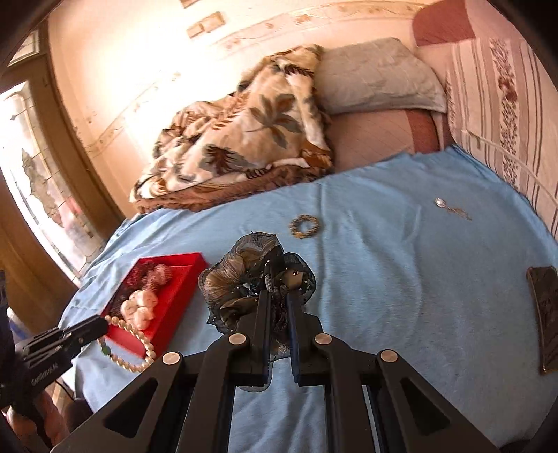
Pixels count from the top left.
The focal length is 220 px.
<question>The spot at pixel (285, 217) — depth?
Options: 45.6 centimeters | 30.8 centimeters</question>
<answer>45.6 centimeters</answer>
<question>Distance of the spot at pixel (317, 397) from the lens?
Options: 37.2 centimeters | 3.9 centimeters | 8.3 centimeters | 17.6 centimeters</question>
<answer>17.6 centimeters</answer>
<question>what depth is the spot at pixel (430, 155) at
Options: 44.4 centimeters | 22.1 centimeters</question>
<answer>44.4 centimeters</answer>
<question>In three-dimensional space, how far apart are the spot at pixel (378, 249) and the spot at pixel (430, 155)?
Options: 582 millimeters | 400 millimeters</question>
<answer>400 millimeters</answer>
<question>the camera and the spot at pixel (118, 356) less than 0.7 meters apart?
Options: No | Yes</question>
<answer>Yes</answer>
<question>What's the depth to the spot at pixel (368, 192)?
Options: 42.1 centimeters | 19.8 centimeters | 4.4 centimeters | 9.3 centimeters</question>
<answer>42.1 centimeters</answer>
